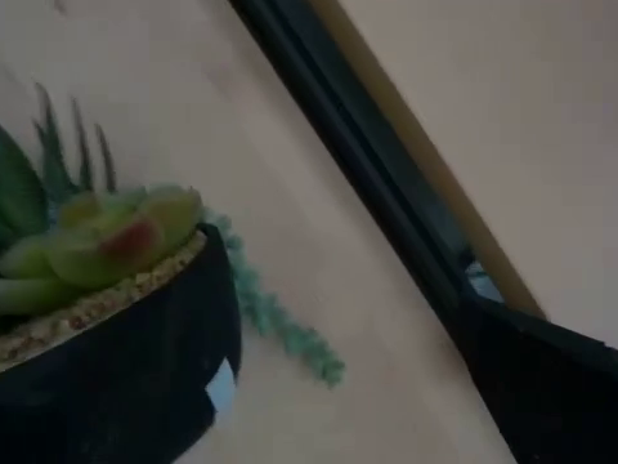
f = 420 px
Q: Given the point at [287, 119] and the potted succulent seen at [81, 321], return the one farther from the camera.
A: The point at [287, 119].
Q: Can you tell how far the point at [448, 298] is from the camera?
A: Roughly 10 in.
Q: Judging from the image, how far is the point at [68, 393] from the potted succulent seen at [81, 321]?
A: Roughly 1 in.
